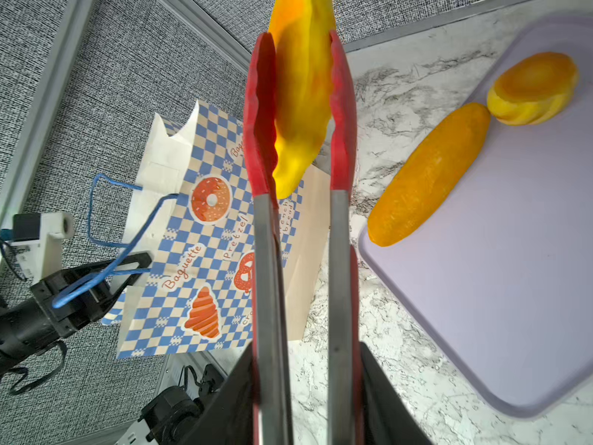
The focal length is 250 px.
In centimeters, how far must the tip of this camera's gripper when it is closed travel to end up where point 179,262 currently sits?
21.8

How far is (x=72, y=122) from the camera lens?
536 millimetres

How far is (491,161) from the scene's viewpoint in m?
0.304

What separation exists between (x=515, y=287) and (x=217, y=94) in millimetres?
783

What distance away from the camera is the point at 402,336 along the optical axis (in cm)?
34.1

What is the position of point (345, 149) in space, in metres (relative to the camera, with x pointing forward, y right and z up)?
(0.084, 0.017, 0.024)

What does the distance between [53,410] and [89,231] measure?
39.5 cm

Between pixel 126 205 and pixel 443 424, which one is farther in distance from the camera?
pixel 126 205

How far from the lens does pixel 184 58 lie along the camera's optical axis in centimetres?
65.2

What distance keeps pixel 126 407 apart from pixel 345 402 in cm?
91.3

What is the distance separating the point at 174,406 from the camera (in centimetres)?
44.8

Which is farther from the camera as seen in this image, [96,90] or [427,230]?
[96,90]

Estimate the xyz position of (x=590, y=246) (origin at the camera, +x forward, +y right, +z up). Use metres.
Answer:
(0.235, 0.295, -0.023)

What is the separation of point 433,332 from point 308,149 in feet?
0.998

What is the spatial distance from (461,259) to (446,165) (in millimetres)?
113

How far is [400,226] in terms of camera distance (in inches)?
12.95

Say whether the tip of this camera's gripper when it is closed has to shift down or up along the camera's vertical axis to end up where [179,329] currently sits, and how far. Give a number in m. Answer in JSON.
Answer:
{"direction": "down", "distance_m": 0.068}

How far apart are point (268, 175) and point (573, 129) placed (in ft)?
1.219

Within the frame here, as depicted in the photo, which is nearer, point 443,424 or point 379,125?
point 443,424

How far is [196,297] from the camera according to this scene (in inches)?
11.66

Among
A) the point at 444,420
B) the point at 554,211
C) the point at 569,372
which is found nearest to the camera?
the point at 569,372

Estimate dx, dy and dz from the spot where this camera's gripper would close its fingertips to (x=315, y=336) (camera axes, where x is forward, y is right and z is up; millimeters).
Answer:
(338, 31, -135)

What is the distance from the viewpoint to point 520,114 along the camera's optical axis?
253 millimetres

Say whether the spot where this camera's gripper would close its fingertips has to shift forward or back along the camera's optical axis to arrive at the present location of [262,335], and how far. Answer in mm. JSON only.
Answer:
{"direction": "back", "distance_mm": 21}

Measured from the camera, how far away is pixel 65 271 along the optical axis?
30.5cm

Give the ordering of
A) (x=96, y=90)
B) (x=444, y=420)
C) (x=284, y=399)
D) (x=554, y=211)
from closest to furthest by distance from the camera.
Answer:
(x=284, y=399) → (x=554, y=211) → (x=444, y=420) → (x=96, y=90)

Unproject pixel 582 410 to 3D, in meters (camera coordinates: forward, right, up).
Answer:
(0.225, 0.268, -0.164)
